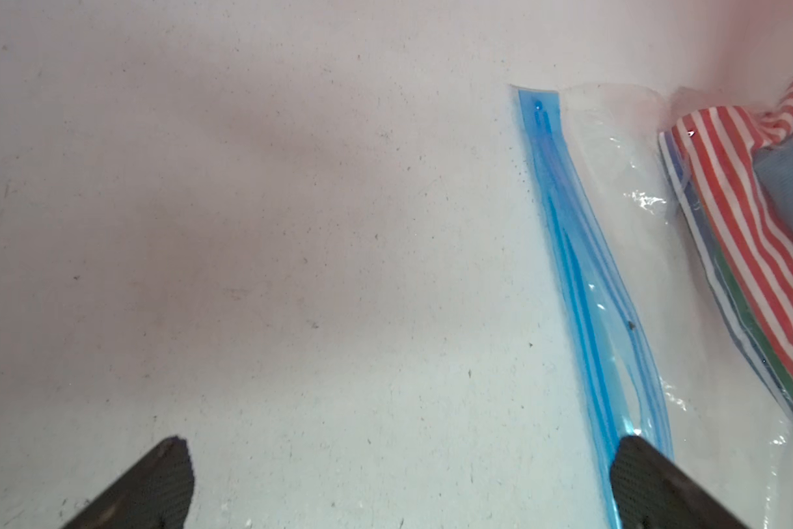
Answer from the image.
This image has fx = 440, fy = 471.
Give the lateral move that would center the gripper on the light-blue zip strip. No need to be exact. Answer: 0.11 meters right
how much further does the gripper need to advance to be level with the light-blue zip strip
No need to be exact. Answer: 0.11 meters
